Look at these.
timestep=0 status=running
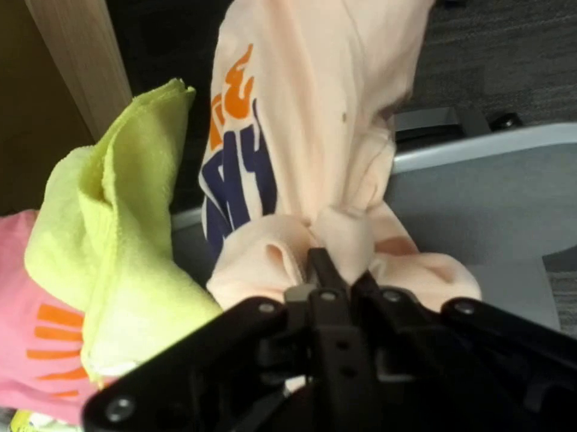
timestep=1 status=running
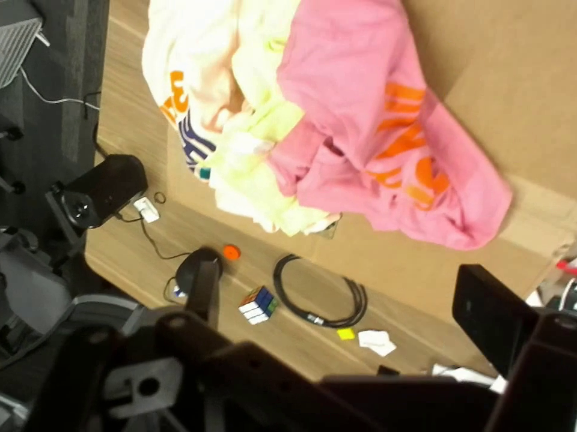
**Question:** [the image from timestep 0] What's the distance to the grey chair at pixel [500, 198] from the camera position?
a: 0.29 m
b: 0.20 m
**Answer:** b: 0.20 m

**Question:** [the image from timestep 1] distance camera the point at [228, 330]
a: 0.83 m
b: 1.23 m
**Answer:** b: 1.23 m

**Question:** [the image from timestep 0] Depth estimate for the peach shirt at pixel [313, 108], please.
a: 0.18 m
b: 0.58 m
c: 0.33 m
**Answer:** a: 0.18 m

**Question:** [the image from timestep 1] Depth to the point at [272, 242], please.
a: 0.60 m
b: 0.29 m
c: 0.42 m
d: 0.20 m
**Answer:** a: 0.60 m

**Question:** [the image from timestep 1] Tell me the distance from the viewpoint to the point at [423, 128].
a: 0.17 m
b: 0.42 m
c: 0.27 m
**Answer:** b: 0.42 m

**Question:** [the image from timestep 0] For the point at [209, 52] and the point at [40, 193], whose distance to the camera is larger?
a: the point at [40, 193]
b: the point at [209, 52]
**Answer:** b: the point at [209, 52]

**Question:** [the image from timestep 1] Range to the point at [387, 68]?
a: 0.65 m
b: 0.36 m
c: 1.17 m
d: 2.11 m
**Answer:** b: 0.36 m

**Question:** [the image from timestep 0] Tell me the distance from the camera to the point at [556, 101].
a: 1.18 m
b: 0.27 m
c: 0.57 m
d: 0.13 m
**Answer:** a: 1.18 m

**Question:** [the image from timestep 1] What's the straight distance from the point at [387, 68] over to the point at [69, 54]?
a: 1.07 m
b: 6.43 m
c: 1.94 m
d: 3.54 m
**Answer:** c: 1.94 m

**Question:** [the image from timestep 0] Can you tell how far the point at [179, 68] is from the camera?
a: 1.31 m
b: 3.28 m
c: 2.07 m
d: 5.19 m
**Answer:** a: 1.31 m

